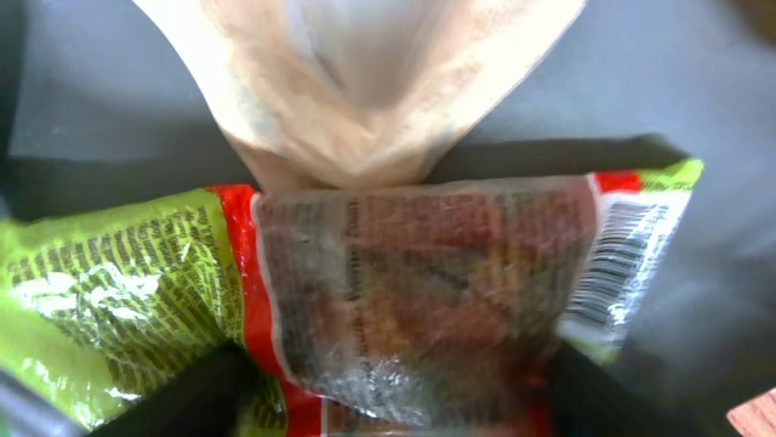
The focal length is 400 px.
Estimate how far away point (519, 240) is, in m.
0.07
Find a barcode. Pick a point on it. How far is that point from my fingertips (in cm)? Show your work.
Where the fingertips would meet: pixel (384, 359), depth ≈ 9.5 cm
Barcode: pixel (618, 255), depth ≈ 7.7 cm
Ahead = object depth − fingertip depth = 7.7 − 9.5 = -1.8 cm
Right of the fingertips ≈ 4.6 cm
Down from the fingertips ≈ -2.7 cm
Total distance = √(ahead² + right² + down²) = √((-1.8)² + 4.6² + (-2.7)²) = 5.6 cm
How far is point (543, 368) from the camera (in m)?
0.08
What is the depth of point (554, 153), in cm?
8.8
